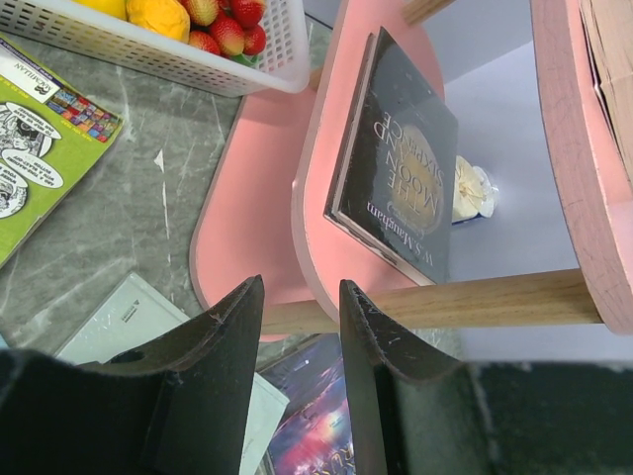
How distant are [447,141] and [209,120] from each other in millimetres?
279

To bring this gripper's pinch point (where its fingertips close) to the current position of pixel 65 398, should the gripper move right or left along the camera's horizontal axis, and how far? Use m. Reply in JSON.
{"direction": "left", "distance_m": 0.019}

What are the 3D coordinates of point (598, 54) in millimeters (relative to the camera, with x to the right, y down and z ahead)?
(150, -98, 203)

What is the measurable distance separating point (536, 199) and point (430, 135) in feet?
1.514

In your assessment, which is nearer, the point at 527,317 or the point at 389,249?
the point at 527,317

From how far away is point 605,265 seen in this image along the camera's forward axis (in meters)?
0.162

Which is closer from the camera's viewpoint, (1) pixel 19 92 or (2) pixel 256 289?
(2) pixel 256 289

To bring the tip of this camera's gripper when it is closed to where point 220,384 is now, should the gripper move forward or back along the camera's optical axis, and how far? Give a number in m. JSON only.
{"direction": "back", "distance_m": 0.064}

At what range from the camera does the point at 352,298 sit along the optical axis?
119mm

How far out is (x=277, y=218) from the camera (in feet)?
1.565

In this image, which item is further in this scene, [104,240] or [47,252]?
[104,240]

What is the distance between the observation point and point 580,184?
157mm

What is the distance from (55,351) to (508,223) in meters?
0.767

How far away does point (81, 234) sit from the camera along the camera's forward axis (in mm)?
348

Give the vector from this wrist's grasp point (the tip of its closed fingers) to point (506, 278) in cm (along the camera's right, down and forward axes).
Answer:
(12.0, 0.5, 8.0)

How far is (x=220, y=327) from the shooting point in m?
0.094

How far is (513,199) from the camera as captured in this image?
30.19 inches

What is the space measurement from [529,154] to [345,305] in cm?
76.8

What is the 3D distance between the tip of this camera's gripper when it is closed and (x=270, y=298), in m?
0.305

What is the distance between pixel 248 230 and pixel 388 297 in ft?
0.701

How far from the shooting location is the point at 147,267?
0.383m

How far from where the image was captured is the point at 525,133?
753 mm

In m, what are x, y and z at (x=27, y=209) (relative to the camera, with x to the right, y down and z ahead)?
(-0.215, -0.023, 0.285)

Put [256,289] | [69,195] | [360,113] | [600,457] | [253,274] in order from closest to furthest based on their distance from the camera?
1. [600,457]
2. [256,289]
3. [360,113]
4. [69,195]
5. [253,274]

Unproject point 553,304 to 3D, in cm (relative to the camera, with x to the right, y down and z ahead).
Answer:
(12.6, 3.4, 20.3)

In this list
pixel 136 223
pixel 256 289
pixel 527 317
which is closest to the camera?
pixel 256 289

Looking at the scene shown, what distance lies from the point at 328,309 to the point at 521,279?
5.12 inches
